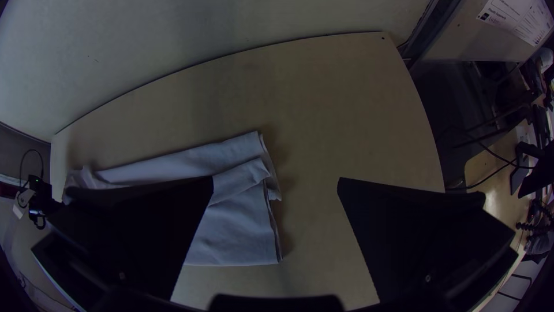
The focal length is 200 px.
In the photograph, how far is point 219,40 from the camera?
1.139 feet

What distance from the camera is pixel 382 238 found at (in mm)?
63

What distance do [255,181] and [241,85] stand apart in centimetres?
17.1

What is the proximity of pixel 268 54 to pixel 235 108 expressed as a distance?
124 mm

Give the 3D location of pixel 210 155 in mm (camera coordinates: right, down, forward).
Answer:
(-106, 39, 309)

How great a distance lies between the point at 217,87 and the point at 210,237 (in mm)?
264

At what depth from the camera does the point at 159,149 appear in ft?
1.083

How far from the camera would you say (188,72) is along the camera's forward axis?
36.9cm

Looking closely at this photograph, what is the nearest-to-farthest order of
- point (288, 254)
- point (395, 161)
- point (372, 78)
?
point (288, 254) → point (395, 161) → point (372, 78)

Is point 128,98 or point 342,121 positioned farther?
point 128,98

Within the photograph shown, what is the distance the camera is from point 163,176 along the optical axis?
12.15 inches

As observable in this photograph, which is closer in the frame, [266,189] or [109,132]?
[266,189]

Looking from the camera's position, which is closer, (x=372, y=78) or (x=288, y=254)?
(x=288, y=254)

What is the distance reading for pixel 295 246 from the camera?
10.57 inches

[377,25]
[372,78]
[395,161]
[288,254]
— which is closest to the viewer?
[288,254]

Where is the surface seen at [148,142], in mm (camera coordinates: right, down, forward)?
(-253, 21, 336)

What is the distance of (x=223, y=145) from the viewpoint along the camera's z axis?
0.310 meters

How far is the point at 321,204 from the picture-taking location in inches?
11.12

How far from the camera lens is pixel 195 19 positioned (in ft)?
0.929

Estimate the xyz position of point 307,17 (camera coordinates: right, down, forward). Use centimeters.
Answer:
(5.9, -21.6, 32.8)

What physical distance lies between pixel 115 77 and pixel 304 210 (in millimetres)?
499

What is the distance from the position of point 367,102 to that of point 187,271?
1.448 feet

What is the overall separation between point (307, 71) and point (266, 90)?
0.268ft
